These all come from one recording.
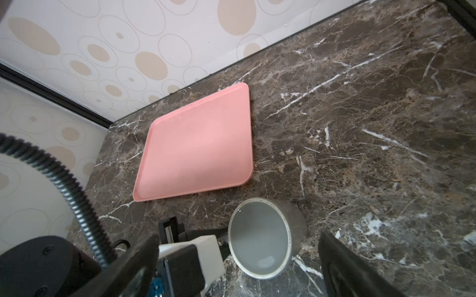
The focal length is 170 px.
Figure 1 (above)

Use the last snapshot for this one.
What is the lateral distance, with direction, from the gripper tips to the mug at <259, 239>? right 2.7 cm
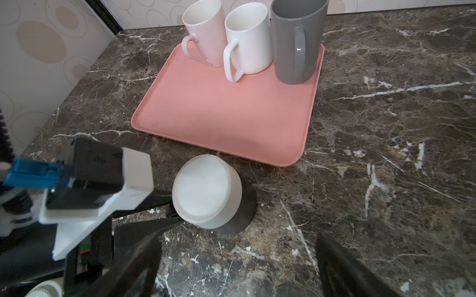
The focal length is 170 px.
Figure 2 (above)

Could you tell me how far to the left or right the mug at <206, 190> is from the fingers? left 3.1 cm
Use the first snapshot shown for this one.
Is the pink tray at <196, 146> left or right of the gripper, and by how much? left 10.8 cm
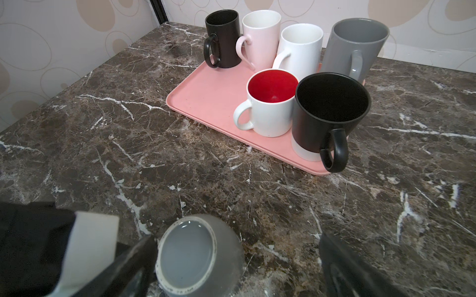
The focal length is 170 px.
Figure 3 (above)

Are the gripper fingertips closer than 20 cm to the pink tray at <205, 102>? no
